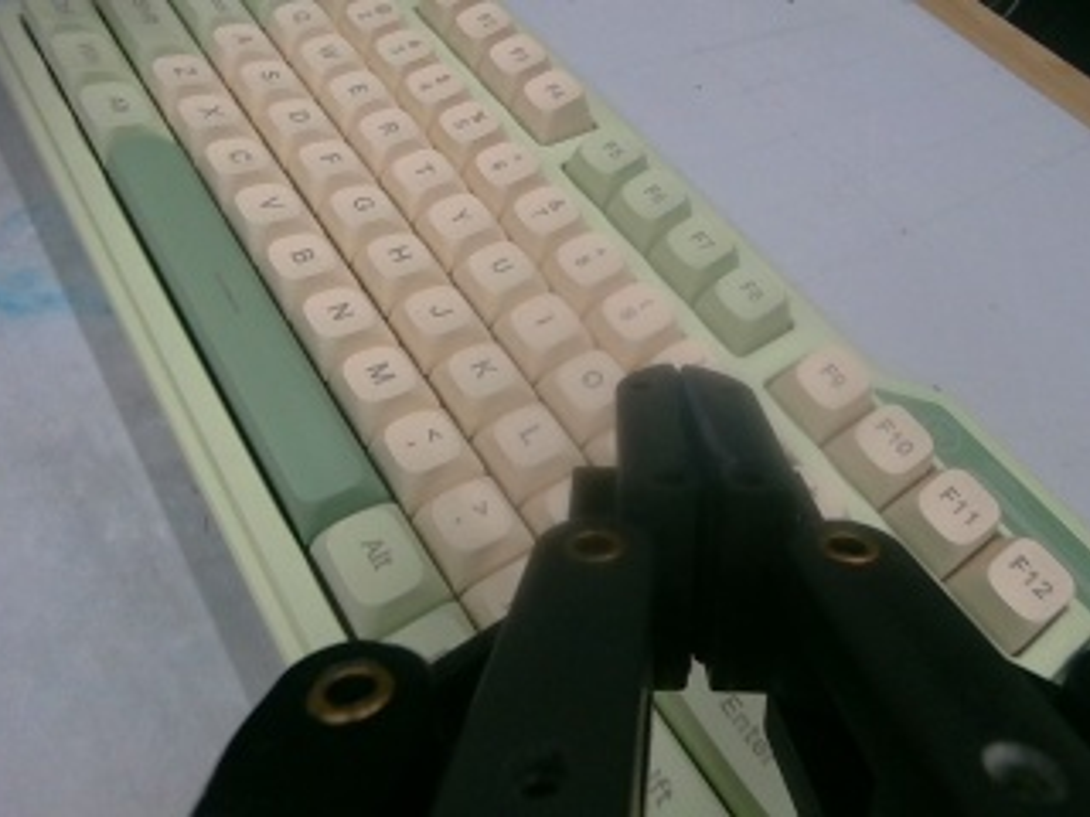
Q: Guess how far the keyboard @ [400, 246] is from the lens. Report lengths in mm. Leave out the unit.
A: 174
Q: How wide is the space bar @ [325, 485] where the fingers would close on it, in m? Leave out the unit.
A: 0.017
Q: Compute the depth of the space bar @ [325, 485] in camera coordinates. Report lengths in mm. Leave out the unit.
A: 139
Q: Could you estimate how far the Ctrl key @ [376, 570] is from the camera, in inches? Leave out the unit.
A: 5.2
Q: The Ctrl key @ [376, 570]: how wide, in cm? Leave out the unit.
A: 1.7
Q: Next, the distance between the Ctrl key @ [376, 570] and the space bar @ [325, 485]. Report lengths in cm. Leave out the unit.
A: 2.0
